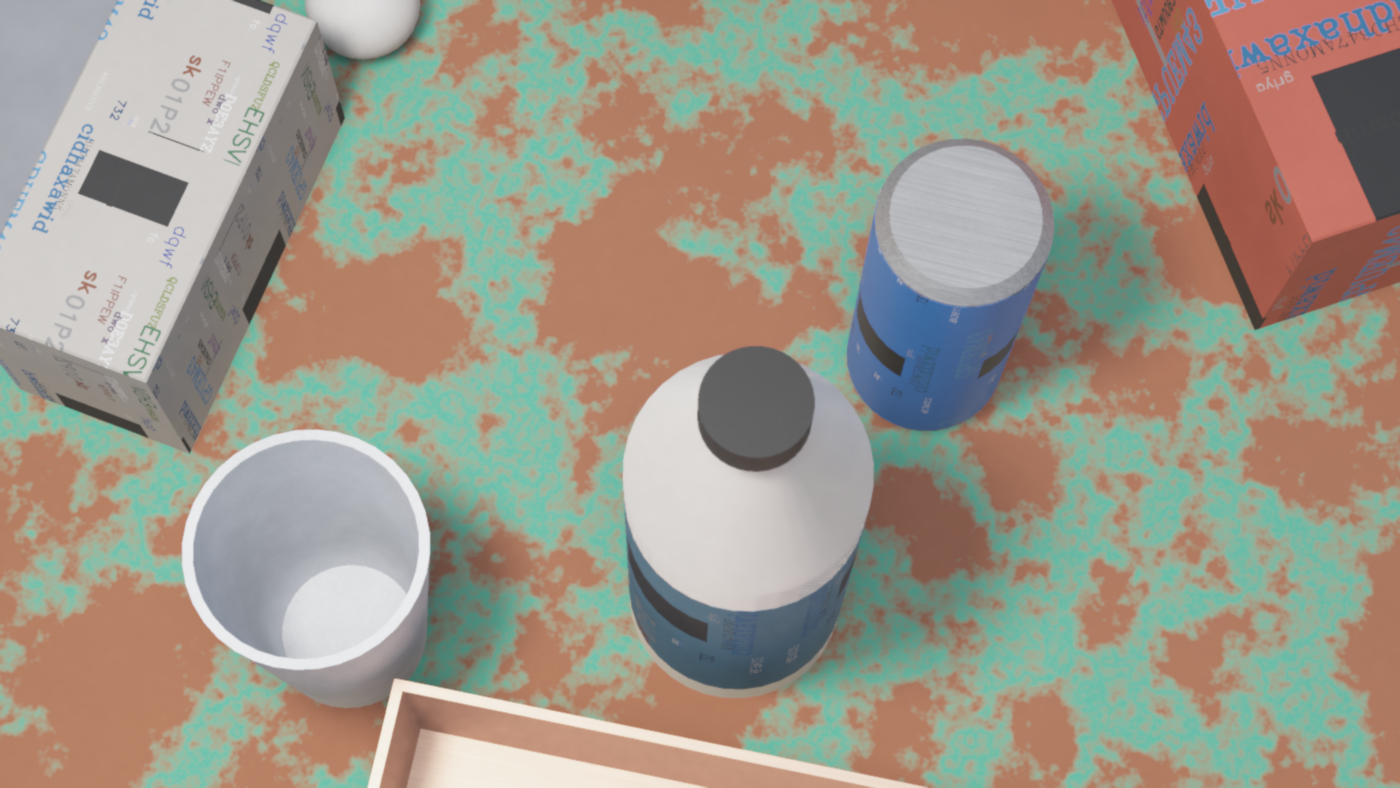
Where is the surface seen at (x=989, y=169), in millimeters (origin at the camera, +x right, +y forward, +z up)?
(85, 773, 66)

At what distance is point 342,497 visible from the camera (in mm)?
809

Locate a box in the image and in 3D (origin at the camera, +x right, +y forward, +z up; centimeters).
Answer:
(163,209), at (-16.9, 82.4, 5.8)

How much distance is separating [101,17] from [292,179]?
0.823 meters

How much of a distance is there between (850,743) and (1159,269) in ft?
0.652

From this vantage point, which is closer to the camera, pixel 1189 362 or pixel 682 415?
pixel 682 415

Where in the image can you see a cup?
(313,564)

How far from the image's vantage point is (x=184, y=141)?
0.832m

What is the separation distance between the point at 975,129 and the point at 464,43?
0.602 ft

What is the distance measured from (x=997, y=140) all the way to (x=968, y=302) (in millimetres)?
172

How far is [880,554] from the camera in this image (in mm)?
875

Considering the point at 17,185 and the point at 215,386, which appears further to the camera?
the point at 17,185

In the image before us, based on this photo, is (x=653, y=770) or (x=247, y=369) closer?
(x=653, y=770)

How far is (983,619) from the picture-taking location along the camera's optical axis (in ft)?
2.851

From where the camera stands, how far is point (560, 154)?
0.918m

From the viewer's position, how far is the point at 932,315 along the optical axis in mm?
777

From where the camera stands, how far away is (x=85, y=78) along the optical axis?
838mm

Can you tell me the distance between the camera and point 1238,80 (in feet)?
2.750

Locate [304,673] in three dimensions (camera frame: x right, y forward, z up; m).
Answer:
(-0.114, 0.756, -0.081)
